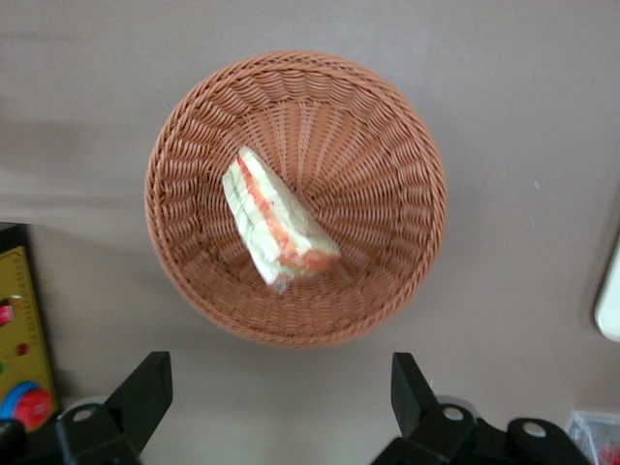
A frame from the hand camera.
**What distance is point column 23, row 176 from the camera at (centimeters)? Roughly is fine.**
about 42 cm

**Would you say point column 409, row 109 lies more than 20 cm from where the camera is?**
yes

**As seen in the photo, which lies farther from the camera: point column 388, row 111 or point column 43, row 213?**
point column 43, row 213

